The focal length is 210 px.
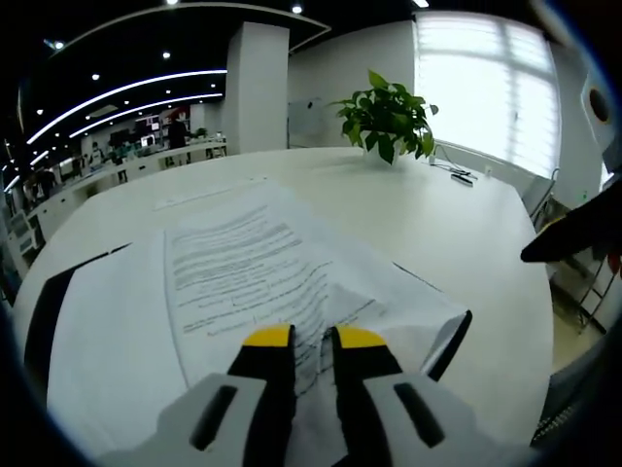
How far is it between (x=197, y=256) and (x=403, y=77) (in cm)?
266.3

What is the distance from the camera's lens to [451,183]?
0.58 meters

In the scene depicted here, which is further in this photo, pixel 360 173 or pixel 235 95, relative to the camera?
pixel 235 95

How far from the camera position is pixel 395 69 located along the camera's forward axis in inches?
68.28

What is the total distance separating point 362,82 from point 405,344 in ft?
9.67

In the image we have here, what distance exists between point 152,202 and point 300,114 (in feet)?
10.70

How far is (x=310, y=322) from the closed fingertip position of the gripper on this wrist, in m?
0.01

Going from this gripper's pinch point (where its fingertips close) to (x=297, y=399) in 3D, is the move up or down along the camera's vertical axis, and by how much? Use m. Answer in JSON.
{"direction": "down", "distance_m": 0.024}

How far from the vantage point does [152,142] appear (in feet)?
9.47

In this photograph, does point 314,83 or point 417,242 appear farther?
point 314,83

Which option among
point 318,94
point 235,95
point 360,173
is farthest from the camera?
point 318,94

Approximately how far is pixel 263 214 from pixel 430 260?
0.715 ft

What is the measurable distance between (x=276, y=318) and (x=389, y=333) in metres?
0.07

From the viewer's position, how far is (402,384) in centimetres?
5.0

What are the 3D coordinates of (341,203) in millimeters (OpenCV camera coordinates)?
(47, -49, 336)

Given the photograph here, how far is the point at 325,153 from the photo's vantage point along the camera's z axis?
96.0 centimetres

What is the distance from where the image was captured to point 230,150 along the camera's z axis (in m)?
2.59

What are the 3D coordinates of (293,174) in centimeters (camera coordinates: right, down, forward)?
(-5.0, -15.3, 51.5)

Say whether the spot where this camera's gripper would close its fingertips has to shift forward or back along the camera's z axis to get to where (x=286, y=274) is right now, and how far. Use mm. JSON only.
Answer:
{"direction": "forward", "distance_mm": 51}

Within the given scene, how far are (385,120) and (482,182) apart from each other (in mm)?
663

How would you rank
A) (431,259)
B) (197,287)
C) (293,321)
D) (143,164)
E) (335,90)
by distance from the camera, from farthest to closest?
(335,90) > (143,164) > (431,259) > (197,287) > (293,321)

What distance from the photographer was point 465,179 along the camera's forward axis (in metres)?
0.63

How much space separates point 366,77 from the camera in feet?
6.72

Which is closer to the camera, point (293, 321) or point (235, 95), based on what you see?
point (293, 321)

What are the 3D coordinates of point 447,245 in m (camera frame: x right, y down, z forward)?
(0.176, 0.016, 0.227)

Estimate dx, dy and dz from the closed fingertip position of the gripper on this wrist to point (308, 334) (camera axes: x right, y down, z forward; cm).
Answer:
(-0.6, 0.4, 0.0)

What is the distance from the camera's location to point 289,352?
0.08 metres
